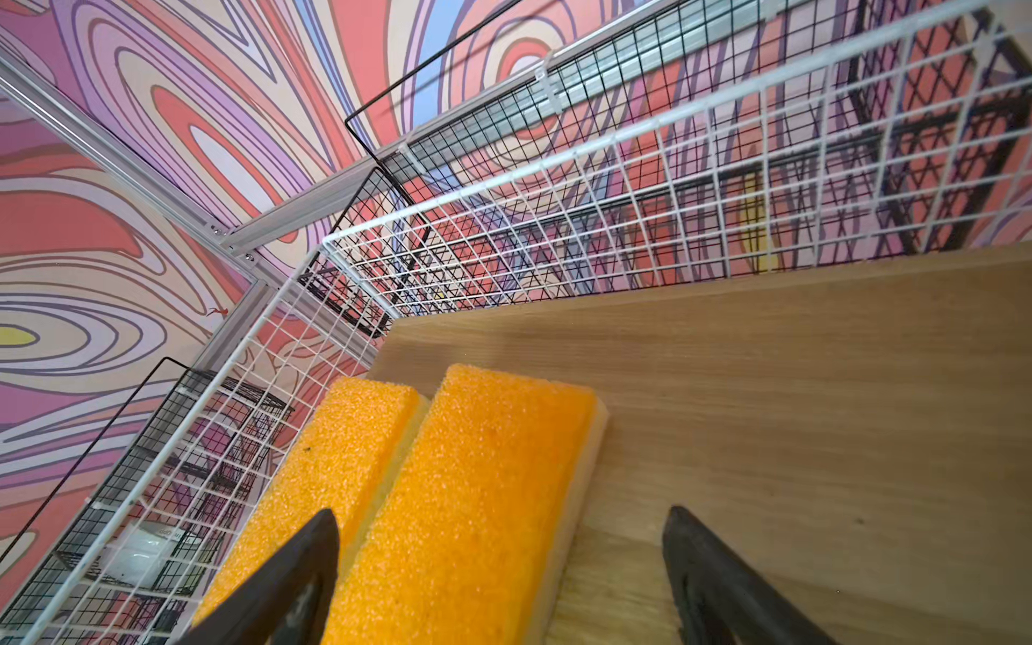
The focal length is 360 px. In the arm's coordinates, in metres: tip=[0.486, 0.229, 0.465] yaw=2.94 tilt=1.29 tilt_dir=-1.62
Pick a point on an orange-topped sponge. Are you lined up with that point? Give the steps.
Orange-topped sponge: at (457, 570)
Going straight down, the gripper lands at: (531, 547)
Gap right in the image ≈ -0.026 m
Gap up in the image ≈ -0.003 m
Image right, in the arm's axes = (cos(yaw), sin(yaw)) = (cos(2.94), sin(2.94)) = (-0.980, 0.200)
Image up, in the arm's axes = (-sin(yaw), cos(yaw)) = (-0.200, -0.980)
Move = gap right * image right + gap up * image up = -0.026 * (-0.980, 0.200) + (-0.003) * (-0.200, -0.980) = (0.026, -0.002) m
Goal = tip + move = (0.486, 0.229) + (0.026, -0.002) = (0.512, 0.227) m
Distance to move = sqrt(0.026^2 + (-0.002)^2) = 0.026 m
Lined up (within 0.02 m)? 0.026 >= 0.02, so no
